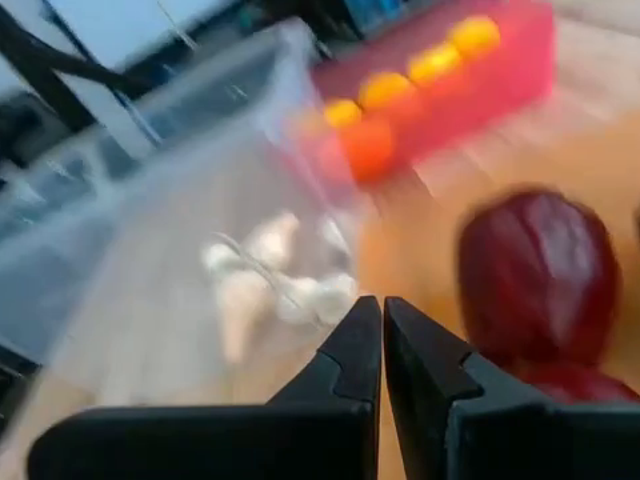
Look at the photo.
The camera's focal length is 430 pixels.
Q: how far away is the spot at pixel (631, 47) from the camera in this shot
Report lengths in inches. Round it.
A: approximately 14in
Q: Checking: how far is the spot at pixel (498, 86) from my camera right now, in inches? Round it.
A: approximately 14in
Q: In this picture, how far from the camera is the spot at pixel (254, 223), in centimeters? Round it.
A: approximately 22cm
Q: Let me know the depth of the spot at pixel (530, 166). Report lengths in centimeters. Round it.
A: approximately 30cm
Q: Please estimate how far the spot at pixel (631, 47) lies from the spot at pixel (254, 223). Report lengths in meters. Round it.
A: approximately 0.36m
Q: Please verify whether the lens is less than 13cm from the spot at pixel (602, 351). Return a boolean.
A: false
